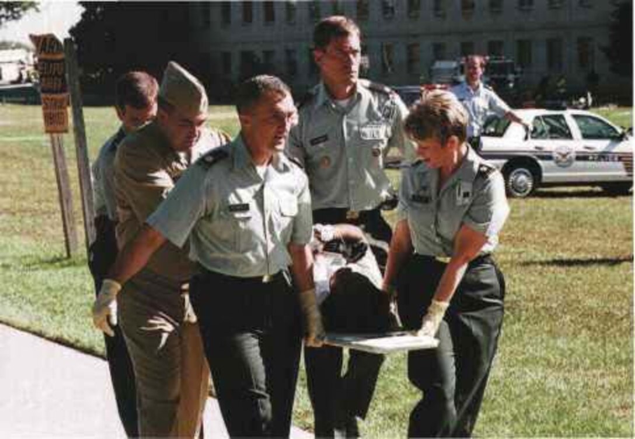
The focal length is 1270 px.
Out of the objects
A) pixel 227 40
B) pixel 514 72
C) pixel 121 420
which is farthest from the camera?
pixel 227 40

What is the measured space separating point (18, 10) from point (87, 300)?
3839cm

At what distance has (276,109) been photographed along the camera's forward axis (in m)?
4.82

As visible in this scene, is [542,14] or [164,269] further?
[542,14]

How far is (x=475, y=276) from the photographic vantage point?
5.20 meters

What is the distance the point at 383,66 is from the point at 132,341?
215 feet

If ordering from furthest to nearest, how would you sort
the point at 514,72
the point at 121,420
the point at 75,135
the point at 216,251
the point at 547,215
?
the point at 514,72
the point at 547,215
the point at 75,135
the point at 121,420
the point at 216,251

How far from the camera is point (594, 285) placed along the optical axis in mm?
11992

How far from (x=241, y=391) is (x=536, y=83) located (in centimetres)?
6060

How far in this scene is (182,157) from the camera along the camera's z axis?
5.30m

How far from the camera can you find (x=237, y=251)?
4.84 meters

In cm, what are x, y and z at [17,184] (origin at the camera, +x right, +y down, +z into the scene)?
(-569, -66, 2405)

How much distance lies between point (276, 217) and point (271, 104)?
1.46ft

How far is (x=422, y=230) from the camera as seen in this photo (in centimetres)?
520

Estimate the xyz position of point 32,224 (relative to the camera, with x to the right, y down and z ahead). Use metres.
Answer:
(-4.04, 0.07, 18.00)

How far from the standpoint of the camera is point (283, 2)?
2704 inches

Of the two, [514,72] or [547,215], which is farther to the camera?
[514,72]

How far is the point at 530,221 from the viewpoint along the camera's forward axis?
61.2 ft

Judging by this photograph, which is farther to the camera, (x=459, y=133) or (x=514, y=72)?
(x=514, y=72)

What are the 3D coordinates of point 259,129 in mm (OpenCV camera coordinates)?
(-222, -344, 4855)

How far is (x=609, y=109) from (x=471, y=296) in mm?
43339

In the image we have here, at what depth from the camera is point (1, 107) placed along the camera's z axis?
52.5 m

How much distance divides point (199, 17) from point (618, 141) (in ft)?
169
